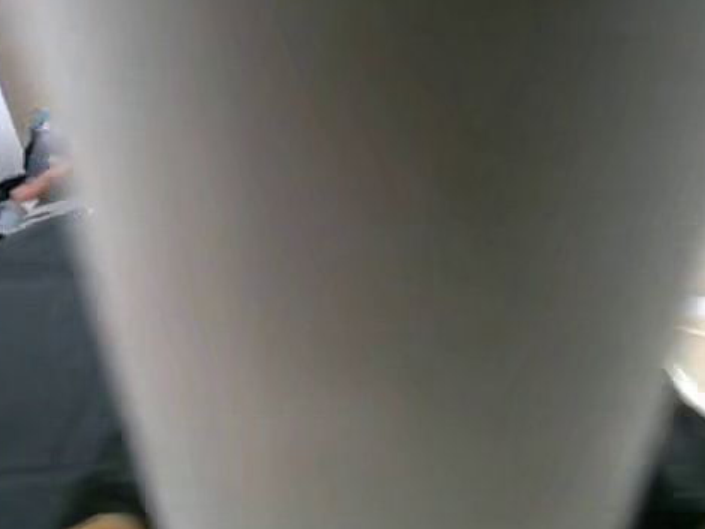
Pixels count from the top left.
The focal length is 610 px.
Input: Depth of the surface at (279, 423) from the viewer in centimetres?
Output: 5.4 centimetres or so.
Input: Camera-to-white leg located at (414, 265) range in centimetres?
Output: The camera is 4.8 centimetres from the white leg located at (414, 265).
Input: Tell me how far into the scene the surface at (312, 448) sits, measured from the camera. Use centimetres.
Output: Depth: 5.5 centimetres.
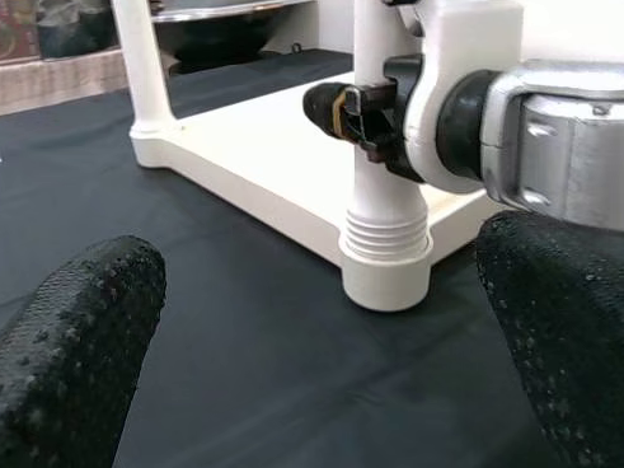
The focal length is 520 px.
Input: Depth of the surface at (431, 243) from the viewer in centimetres?
Output: 29.2 centimetres or so.
Input: Camera-to-ribbed socket located at (385, 272) range in centimetres?
Output: The camera is 28.1 centimetres from the ribbed socket located at (385, 272).
Input: Tell me how far into the scene the surface at (231, 360) sits, measured from the camera. Use centimetres.
Output: Depth: 27.0 centimetres.
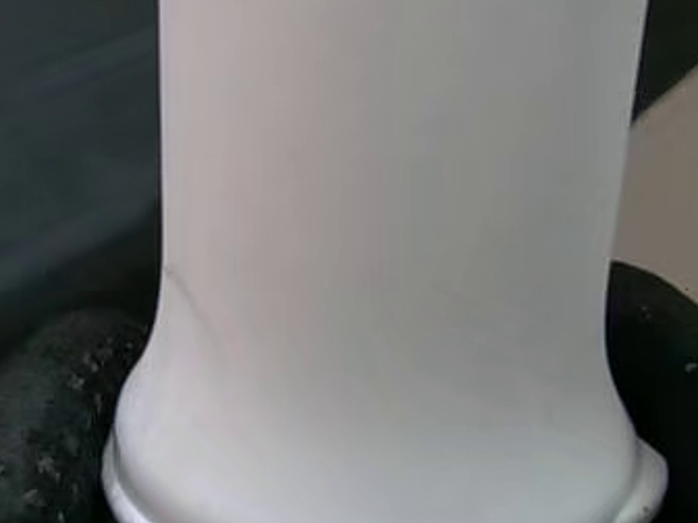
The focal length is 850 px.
Input: Depth of the leg located at (393, 175) from the viewer in centimetres?
Output: 5.9 centimetres or so.
Input: Camera-to-surface at (11, 191) range in centimetres?
Output: The camera is 24.8 centimetres from the surface at (11, 191).
Input: Tell me how far into the scene the surface at (308, 212) sits, measured from the camera. Use centimetres.
Output: Depth: 6.0 centimetres.
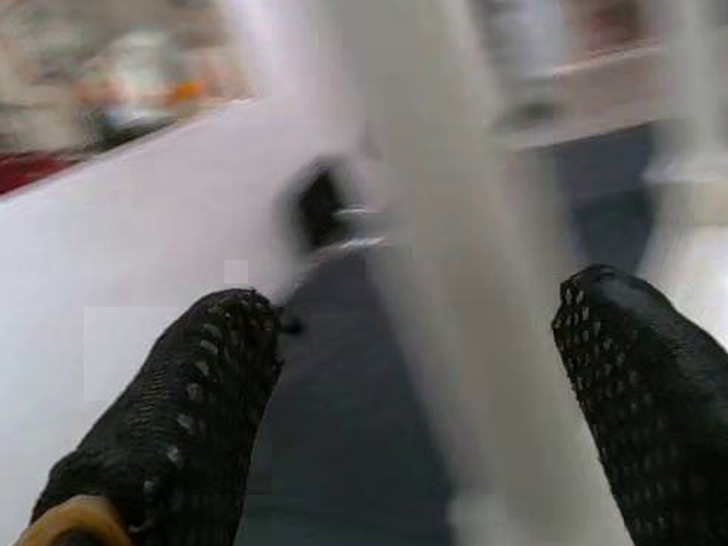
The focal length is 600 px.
Input: Depth of the surface at (670, 483) from the viewer in centimetres?
Output: 6.6 centimetres or so.
Input: Camera-to-surface at (140, 429) range in centimetres?
Output: The camera is 6.4 centimetres from the surface at (140, 429).
Input: Tell me how far into the scene the surface at (690, 383) sits, measured from the camera. Use centimetres.
Output: Depth: 6.6 centimetres.
